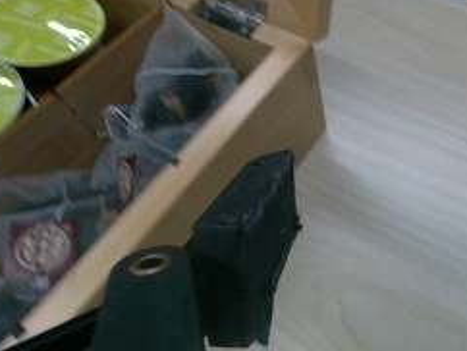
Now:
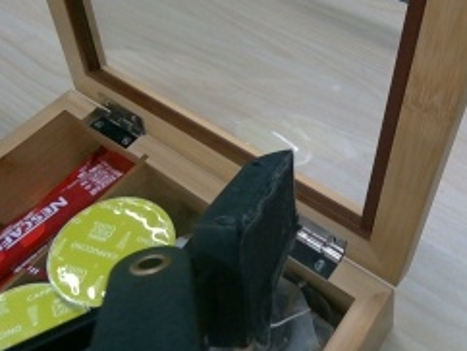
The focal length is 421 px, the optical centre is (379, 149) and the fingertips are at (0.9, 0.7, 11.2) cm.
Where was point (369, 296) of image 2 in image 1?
[286, 45]
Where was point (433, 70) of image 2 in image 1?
out of view
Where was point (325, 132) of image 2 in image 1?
out of view
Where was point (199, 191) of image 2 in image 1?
out of view
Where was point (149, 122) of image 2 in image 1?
out of view
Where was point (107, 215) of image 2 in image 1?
out of view
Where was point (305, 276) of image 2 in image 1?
[232, 48]
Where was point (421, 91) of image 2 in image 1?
out of view
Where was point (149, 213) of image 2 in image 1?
out of view
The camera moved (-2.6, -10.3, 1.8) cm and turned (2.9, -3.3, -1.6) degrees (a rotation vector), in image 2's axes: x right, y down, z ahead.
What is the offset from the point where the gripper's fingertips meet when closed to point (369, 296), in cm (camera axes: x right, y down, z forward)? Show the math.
Match in image 1: (286, 45)
Lens distortion: small
Corrected for the turn = (286, 45) rotated by (-2.9, 3.3, 1.6) degrees = (315, 66)
Parallax in y = 66 - 296 = -230 px
Pixels from centre = 66 - 149 = -83 px
Depth = (focal length * move down - pixels from centre * move ahead) / parallax = (421 * (-10.3) - (-83) * 1.8) / (-230) = (-4336.3 - (-149.4)) / (-230) = -4186.9 / (-230) = 18.2 cm
Right of the camera = (x - centre x) * depth / focal length = (369 - 379) * 18.2 / 421 = -0.4 cm
Down from the camera = (y - centre y) * depth / focal length = (296 - 149) * 18.2 / 421 = 6.4 cm
Offset = (right, down, depth) - fingertips = (-0.4, 6.4, 18.2) - (0.9, 0.7, 11.2) = (-1.3, 5.7, 7.0) cm
Between the fingers? no
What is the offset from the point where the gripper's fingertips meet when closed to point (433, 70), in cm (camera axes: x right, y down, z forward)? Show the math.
Match in image 1: out of view, so can't triangulate
Depth by eye ~ 12.6 cm
Right of the camera = (x - centre x) * depth / focal length = (433 - 379) * 12.6 / 421 = 1.6 cm
Down from the camera = (y - centre y) * depth / focal length = (70 - 149) * 12.6 / 421 = -2.4 cm
Offset = (right, down, depth) - fingertips = (1.6, -2.4, 12.6) - (0.9, 0.7, 11.2) = (0.7, -3.1, 1.4) cm
Between the fingers? no
